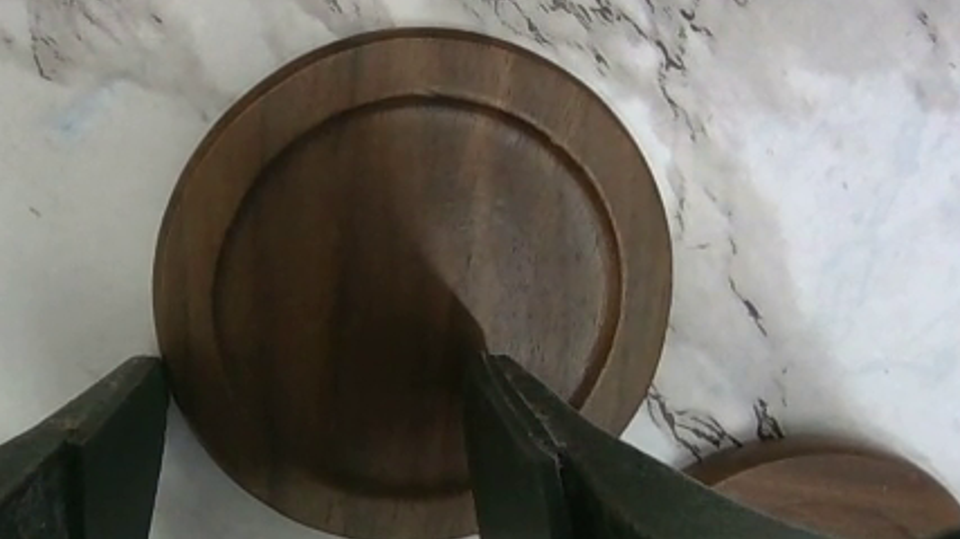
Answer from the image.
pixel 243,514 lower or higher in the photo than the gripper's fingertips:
lower
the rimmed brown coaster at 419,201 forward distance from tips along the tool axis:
20 millimeters
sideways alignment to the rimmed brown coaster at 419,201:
18 millimeters to the right
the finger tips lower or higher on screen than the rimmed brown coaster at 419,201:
lower
